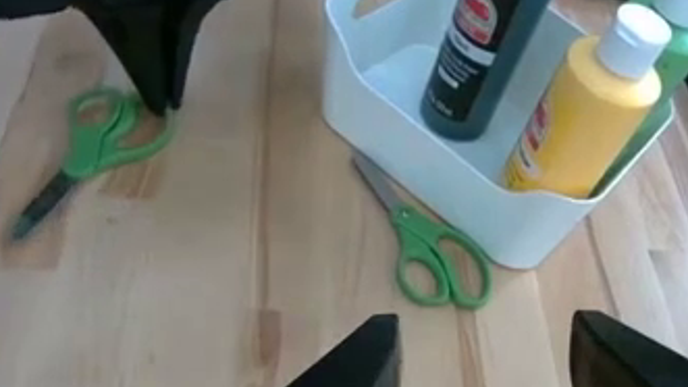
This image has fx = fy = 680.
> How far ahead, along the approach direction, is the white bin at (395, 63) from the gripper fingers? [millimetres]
403 millimetres.
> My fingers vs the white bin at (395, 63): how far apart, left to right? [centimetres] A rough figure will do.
Left 4 centimetres.
